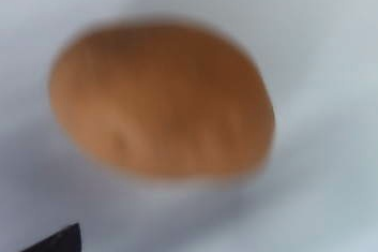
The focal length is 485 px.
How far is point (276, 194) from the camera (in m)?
0.239
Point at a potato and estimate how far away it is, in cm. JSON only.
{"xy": [162, 98], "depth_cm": 16.8}
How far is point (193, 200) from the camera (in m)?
0.229
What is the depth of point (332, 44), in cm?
25.1
